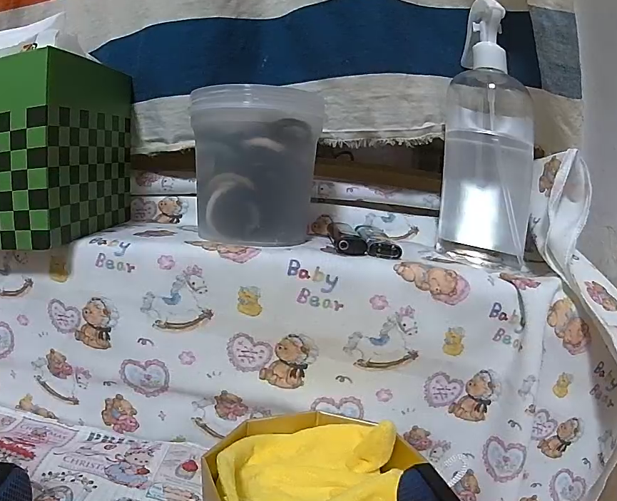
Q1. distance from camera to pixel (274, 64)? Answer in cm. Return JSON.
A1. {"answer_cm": 35.3}

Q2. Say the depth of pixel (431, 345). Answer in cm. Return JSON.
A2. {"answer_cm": 26.8}

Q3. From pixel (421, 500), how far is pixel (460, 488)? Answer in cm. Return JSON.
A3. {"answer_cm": 24.0}

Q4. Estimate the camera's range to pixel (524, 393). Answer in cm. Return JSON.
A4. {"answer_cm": 24.9}

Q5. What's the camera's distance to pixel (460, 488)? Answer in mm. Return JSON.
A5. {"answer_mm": 276}

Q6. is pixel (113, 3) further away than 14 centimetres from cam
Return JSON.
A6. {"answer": true}

